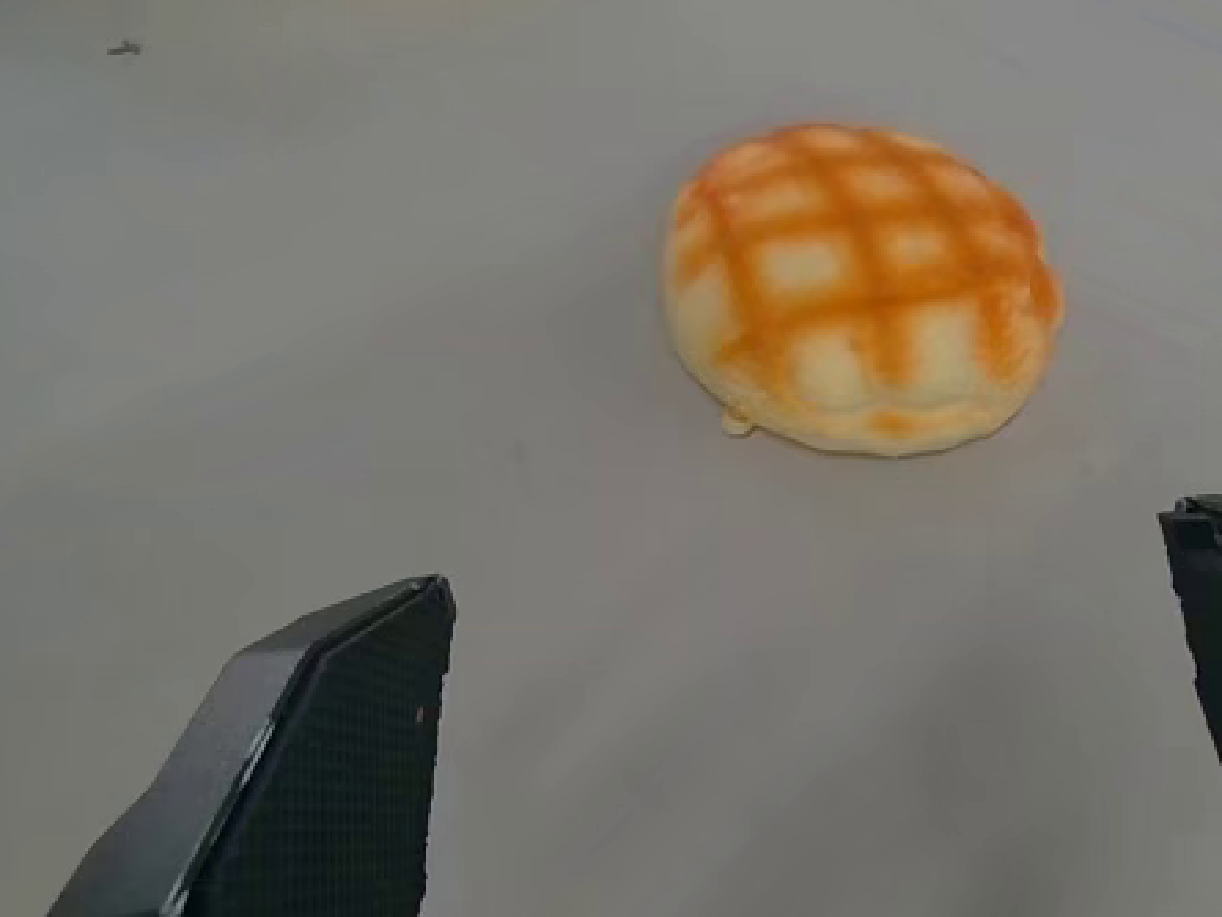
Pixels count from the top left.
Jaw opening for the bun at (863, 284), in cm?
8.5 centimetres

